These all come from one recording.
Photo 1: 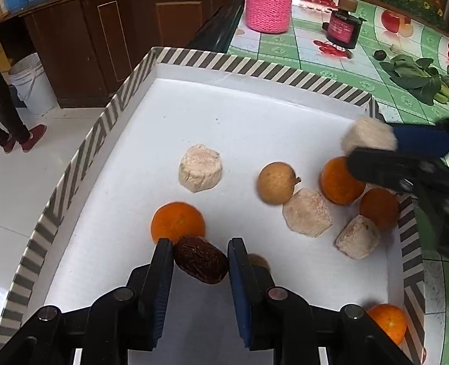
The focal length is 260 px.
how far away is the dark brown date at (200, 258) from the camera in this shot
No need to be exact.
That's 11 centimeters.

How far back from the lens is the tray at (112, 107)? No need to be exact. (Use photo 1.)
The tray at (112, 107) sits about 16 centimeters away.

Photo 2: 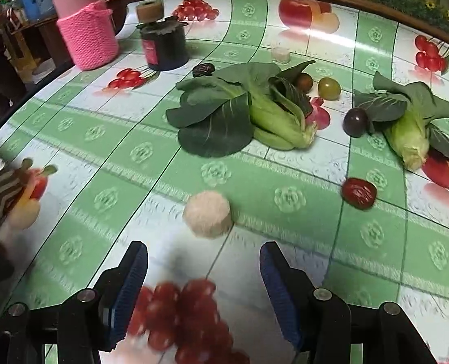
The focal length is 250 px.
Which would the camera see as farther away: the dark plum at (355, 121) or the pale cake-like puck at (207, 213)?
The dark plum.

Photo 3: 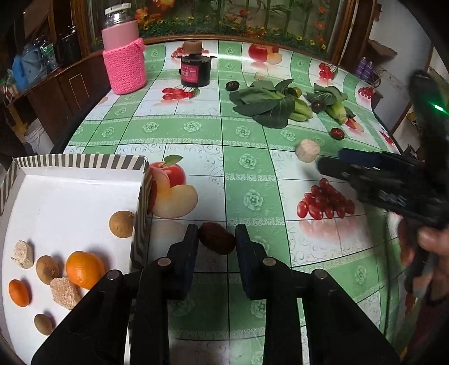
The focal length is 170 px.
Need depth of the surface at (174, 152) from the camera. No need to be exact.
The surface at (174, 152) sits about 19 centimeters away.

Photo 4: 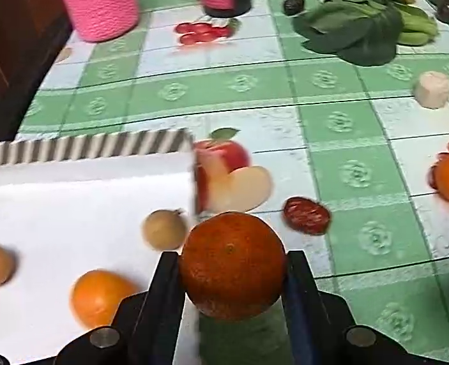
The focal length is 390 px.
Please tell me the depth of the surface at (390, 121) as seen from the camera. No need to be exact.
27 centimeters or so.

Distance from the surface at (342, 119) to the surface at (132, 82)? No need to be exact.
About 18 centimeters, straight-line.

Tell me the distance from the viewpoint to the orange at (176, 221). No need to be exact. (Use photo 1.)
Its depth is about 13 centimeters.

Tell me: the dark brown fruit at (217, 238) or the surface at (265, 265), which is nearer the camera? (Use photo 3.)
The surface at (265, 265) is the nearer one.

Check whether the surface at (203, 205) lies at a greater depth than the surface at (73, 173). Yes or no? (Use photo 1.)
Yes.

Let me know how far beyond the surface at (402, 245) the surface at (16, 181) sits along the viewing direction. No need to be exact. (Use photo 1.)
It's 90 centimeters farther away.

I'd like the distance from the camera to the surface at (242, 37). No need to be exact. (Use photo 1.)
Estimated at 35 centimeters.

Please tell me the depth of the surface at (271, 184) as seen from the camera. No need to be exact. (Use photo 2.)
Close to 18 centimeters.

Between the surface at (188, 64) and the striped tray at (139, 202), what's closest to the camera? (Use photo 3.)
The striped tray at (139, 202), I think.

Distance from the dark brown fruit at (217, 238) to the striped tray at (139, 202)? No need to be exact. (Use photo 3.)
It comes to 6 centimeters.

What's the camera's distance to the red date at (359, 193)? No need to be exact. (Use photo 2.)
About 16 centimeters.

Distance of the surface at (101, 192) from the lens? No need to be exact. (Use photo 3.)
About 15 centimeters.

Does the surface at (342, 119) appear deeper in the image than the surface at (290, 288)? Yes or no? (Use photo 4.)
Yes.

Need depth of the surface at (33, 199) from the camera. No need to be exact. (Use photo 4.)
That's 25 centimeters.

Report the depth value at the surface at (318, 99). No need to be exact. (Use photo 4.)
I'd estimate 29 centimeters.

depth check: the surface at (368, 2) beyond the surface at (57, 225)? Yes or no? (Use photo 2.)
Yes.

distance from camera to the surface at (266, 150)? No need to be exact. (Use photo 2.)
Looks like 20 centimeters.

